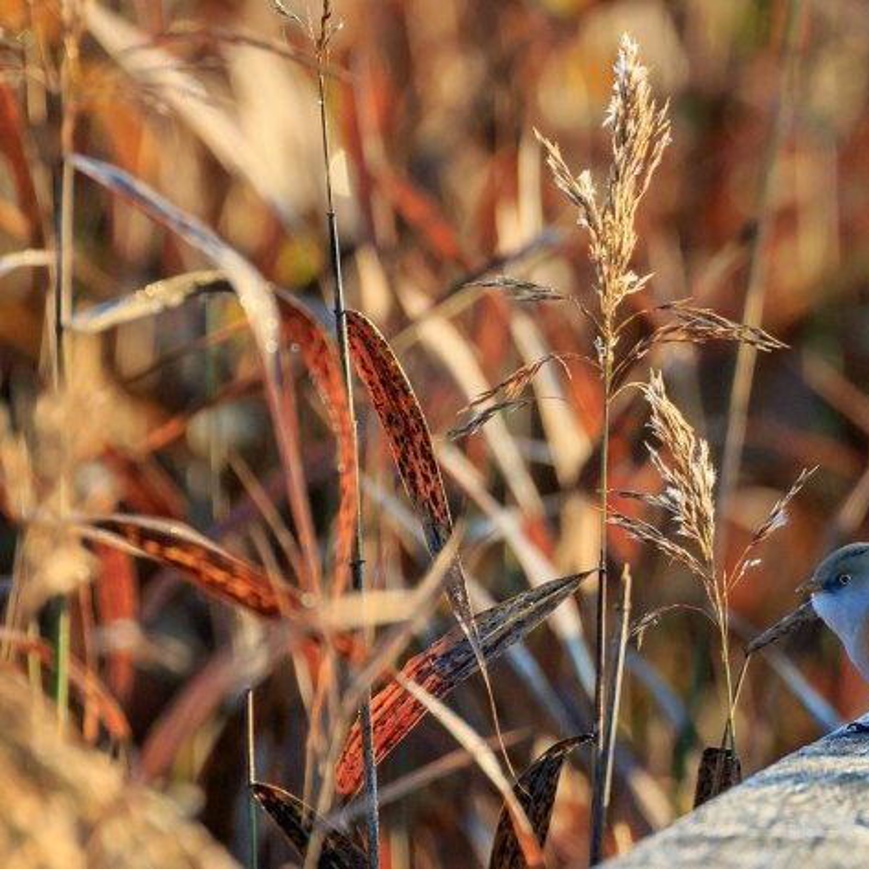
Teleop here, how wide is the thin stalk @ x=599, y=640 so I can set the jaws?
0.4cm

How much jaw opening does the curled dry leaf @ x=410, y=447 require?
1.5cm

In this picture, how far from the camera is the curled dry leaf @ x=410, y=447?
117.0cm

